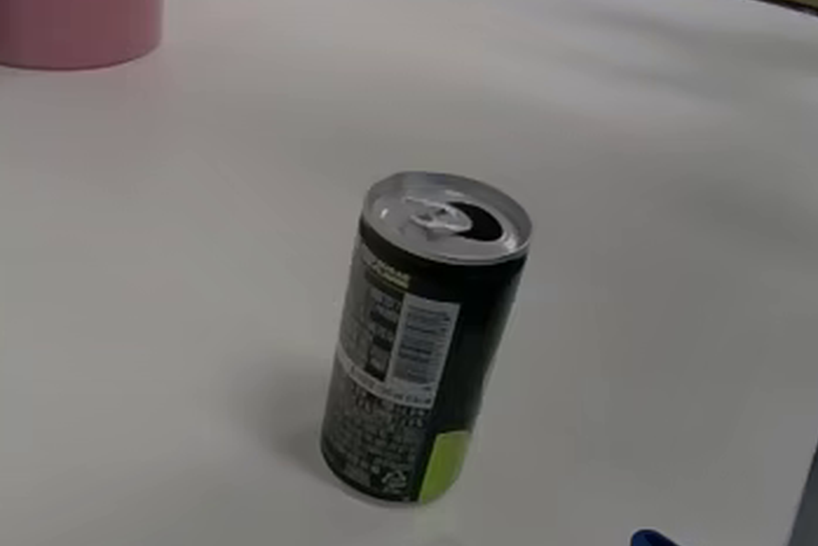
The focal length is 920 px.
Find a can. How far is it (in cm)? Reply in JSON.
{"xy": [430, 294], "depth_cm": 26.8}
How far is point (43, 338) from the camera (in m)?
0.37
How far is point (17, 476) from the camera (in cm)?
31.1
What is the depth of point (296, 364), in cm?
37.4
